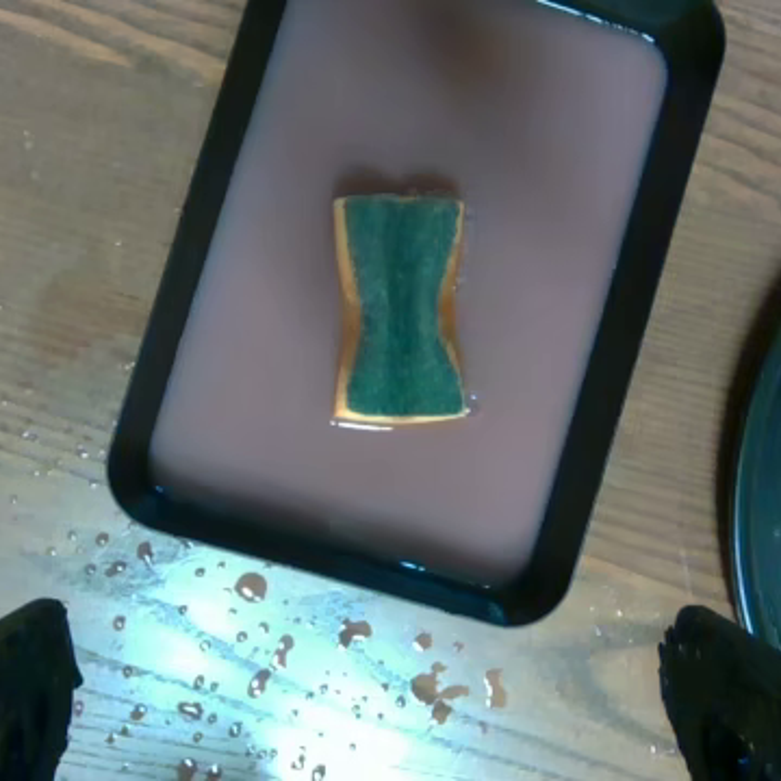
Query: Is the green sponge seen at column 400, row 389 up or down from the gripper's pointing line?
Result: down
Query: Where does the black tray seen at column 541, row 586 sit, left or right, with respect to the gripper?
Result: right
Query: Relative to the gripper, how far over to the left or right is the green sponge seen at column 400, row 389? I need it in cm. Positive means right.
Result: 1.2
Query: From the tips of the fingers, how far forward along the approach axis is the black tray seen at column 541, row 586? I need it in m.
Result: 0.174
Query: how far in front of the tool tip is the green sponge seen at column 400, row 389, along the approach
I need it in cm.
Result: 18.6
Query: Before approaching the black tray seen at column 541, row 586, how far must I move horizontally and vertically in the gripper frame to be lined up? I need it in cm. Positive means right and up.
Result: 7.7, -14.5
